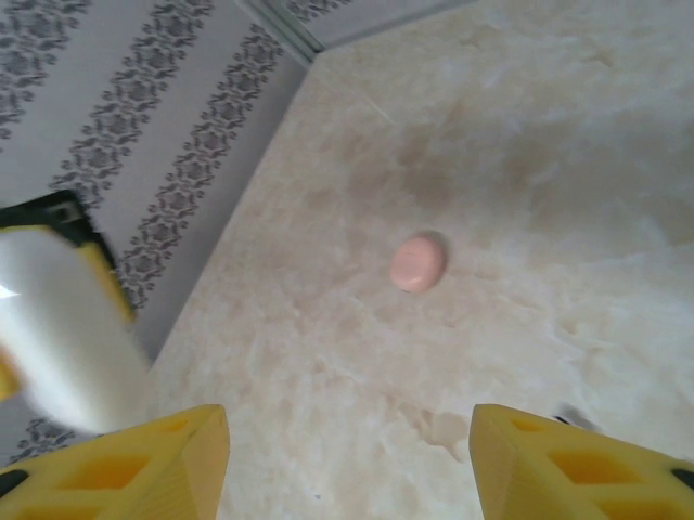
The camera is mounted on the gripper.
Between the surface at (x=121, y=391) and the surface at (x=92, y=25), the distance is six hundred ninety millimetres.
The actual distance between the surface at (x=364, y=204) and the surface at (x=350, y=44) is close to three hundred forty-two millimetres.
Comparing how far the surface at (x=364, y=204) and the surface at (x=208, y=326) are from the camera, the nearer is the surface at (x=364, y=204).
